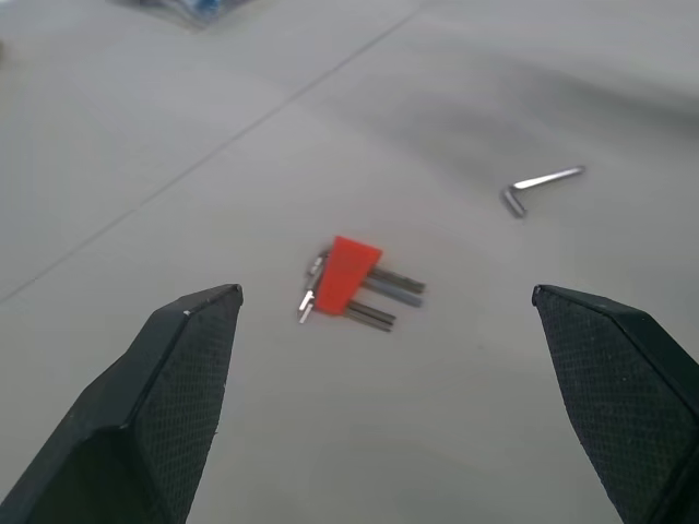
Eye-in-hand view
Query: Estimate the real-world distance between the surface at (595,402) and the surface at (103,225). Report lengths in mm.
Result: 283 mm
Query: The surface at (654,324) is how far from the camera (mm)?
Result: 73 mm
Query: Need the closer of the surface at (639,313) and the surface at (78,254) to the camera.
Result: The surface at (639,313)
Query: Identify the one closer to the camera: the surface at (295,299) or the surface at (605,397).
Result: The surface at (605,397)
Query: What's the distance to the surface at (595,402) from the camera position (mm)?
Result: 78 mm
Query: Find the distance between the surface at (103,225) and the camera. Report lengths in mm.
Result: 272 mm
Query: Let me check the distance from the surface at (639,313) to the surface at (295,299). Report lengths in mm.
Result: 182 mm
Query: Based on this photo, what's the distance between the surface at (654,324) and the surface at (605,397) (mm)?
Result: 15 mm
